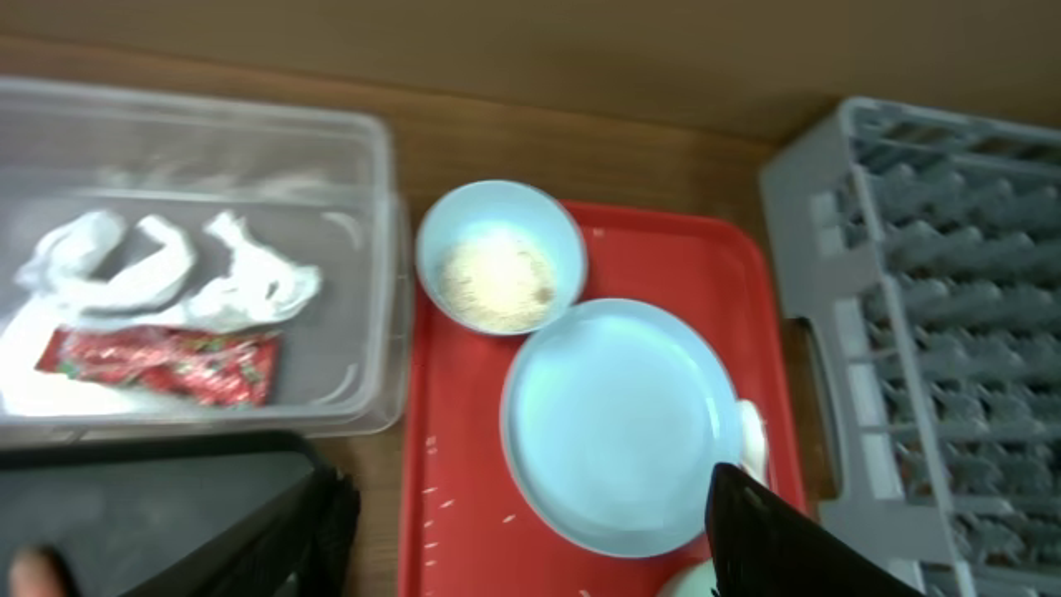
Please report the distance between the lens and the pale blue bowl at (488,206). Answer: 41.4cm
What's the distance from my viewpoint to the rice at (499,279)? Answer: 41.6cm
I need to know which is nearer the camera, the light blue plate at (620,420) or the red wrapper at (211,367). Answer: the red wrapper
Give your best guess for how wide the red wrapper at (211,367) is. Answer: 4.0cm
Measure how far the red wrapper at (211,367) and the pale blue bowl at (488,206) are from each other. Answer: 22.0cm
